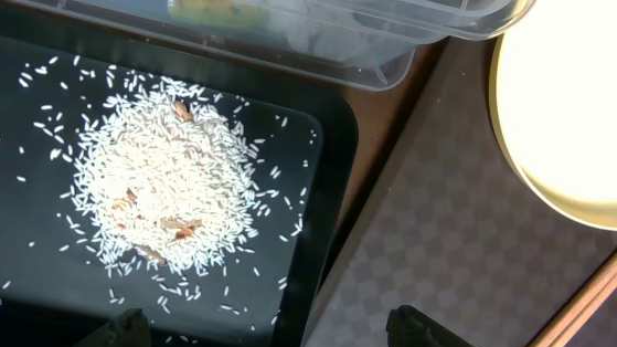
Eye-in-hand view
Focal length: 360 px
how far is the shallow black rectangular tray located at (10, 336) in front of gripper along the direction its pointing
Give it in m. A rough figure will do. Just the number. 0.09
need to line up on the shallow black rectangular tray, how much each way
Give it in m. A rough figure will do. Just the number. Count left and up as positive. +0.16, -0.10
